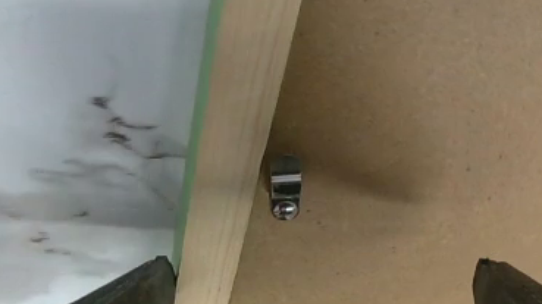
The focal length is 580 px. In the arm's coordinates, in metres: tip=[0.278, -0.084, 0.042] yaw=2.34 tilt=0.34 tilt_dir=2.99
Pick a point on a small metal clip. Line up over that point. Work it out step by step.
Small metal clip: pixel (285, 166)
Spot straight below the gripper: (309, 220)
Offset right in the image: about -0.005 m
Offset up in the image: about 0.022 m
Image right, in the arm's axes = (cos(yaw), sin(yaw)) = (cos(2.34), sin(2.34)) = (-0.696, 0.718)
Image up, in the arm's axes = (-sin(yaw), cos(yaw)) = (-0.718, -0.696)
Move = offset right * image right + offset up * image up = -0.005 * (-0.696, 0.718) + 0.022 * (-0.718, -0.696) = (-0.012, -0.019) m
Target = tip + move = (0.278, -0.084) + (-0.012, -0.019) = (0.266, -0.103) m
Distance to move = sqrt((-0.012)^2 + (-0.019)^2) = 0.022 m
Lined up before moving (within 0.02 m)? 0.022 >= 0.02, so no
